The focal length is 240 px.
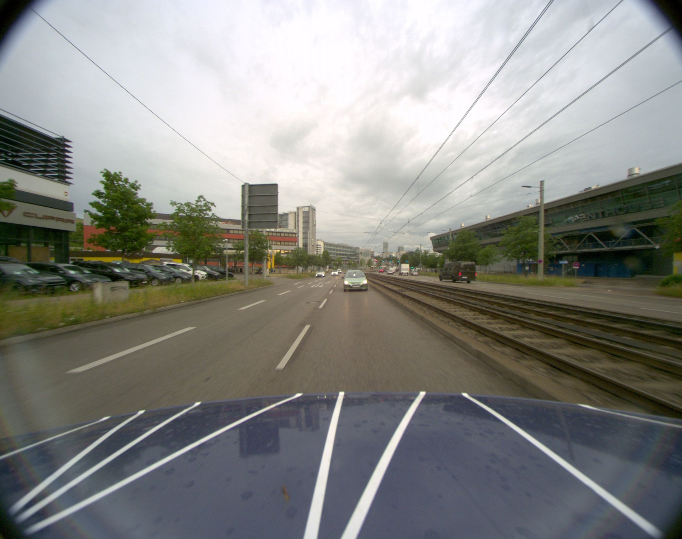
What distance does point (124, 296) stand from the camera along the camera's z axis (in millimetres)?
10108

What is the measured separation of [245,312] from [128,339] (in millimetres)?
4005

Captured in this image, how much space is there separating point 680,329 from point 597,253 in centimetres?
5190

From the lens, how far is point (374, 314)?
881cm

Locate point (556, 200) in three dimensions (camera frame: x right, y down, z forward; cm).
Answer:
(4260, -1434, 4770)

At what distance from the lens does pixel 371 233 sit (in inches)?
1090

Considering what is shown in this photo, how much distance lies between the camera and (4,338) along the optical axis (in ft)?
18.4

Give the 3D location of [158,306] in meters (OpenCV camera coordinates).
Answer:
(-7.99, 1.49, 10.42)

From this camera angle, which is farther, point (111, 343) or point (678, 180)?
point (678, 180)

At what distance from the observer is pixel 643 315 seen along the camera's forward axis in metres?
8.22

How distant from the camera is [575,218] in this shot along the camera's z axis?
149 feet

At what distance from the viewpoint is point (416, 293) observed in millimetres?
15632

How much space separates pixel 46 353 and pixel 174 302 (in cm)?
633

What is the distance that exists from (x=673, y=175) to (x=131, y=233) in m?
63.6

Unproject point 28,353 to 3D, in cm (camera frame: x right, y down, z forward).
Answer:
(-698, 180, 533)

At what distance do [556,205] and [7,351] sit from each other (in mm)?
68145

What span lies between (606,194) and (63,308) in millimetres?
63364

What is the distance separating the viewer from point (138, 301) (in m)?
9.06

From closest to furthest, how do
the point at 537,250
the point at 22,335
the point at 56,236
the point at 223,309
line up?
the point at 22,335 < the point at 223,309 < the point at 56,236 < the point at 537,250

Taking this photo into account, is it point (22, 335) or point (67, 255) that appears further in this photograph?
point (67, 255)

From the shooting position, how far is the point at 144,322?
27.4 feet

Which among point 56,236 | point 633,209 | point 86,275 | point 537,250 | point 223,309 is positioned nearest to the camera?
point 223,309

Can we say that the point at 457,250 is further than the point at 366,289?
Yes
